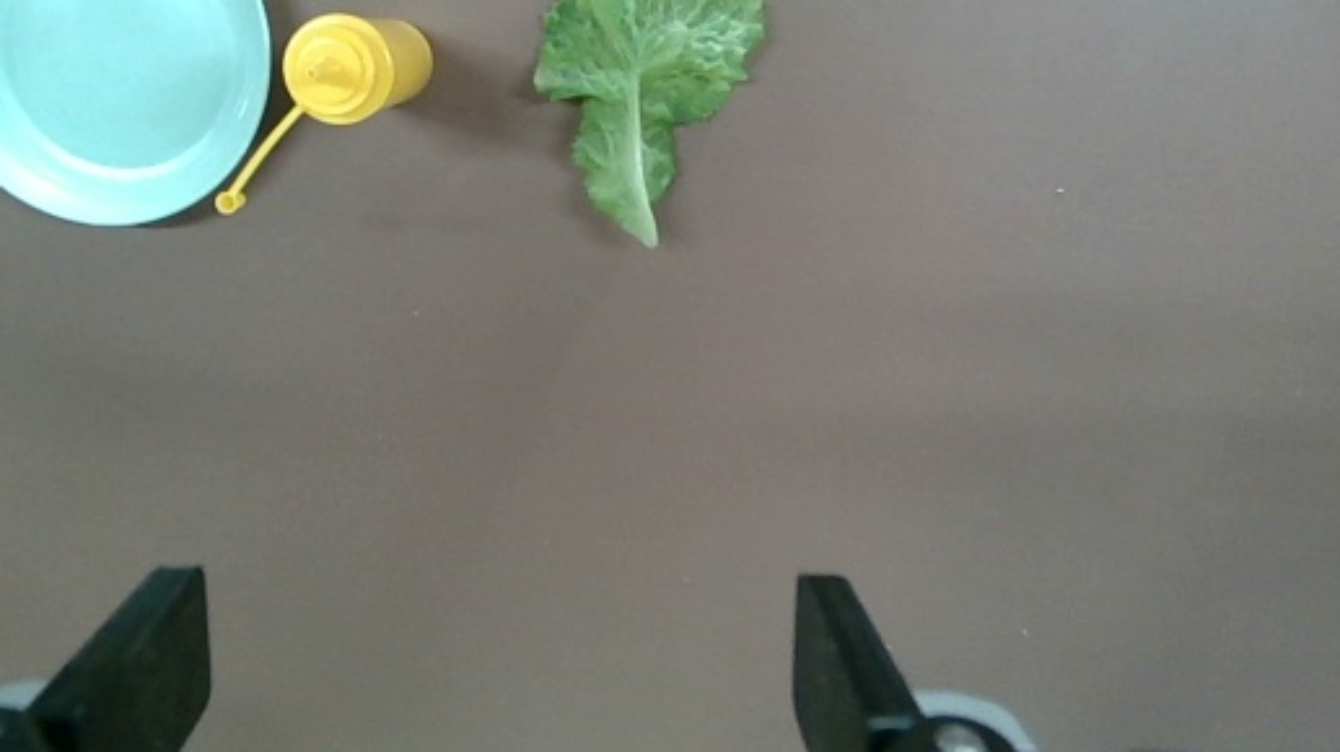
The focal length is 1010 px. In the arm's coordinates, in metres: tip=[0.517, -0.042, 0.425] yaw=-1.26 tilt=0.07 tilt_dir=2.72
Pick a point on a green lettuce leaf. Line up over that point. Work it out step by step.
Green lettuce leaf: at (659, 19)
Where the gripper would land: (586, 209)
Gap right in the picture ~ 0.042 m
Gap up in the picture ~ 0.107 m
Picture right, in the arm's axes = (cos(yaw), sin(yaw)) = (cos(-1.26), sin(-1.26)) = (0.306, -0.952)
Picture up, in the arm's axes = (-sin(yaw), cos(yaw)) = (0.952, 0.306)
Move = gap right * picture right + gap up * picture up = 0.042 * (0.306, -0.952) + 0.107 * (0.952, 0.306) = (0.115, -0.007) m
Goal = tip + move = (0.517, -0.042) + (0.115, -0.007) = (0.632, -0.049) m
Distance to move = sqrt(0.115**2 + (-0.007)**2) = 0.115 m
Already lined up (within 0.02 m)? 0.115 >= 0.02, so no
